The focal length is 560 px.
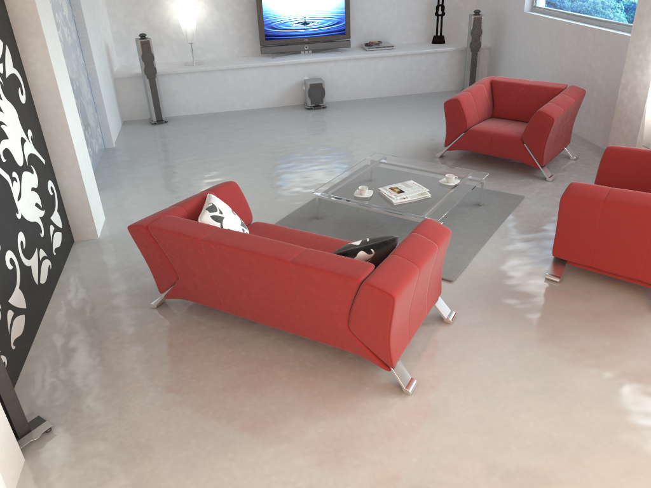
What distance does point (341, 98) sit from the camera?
8.50 metres

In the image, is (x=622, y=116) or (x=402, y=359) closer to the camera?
(x=402, y=359)

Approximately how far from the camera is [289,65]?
8116mm

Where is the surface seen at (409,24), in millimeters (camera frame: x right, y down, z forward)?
(1310, -3416, 8767)

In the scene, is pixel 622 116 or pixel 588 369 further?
pixel 622 116

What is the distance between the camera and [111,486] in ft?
8.67

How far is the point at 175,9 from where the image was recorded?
316 inches

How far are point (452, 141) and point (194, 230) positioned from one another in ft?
11.8

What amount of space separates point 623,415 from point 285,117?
5.97 metres

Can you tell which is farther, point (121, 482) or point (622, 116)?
point (622, 116)

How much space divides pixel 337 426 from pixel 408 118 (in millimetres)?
5456

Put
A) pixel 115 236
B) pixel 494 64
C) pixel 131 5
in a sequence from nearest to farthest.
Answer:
pixel 115 236, pixel 131 5, pixel 494 64

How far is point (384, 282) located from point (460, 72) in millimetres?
6785

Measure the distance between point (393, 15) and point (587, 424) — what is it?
7.30 meters

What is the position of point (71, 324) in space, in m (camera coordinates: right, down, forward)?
(-1.70, 0.54, 3.78)

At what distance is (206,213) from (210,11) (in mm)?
5630

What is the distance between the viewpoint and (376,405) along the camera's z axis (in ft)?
9.93

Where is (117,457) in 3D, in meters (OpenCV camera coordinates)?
(-1.03, 1.06, 2.79)

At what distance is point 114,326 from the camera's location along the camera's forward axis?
374cm

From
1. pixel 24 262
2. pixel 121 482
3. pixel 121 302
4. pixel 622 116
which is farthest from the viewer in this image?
pixel 622 116

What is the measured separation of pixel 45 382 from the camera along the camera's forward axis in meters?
3.29

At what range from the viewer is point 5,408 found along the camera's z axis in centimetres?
278

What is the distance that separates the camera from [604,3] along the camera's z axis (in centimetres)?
614
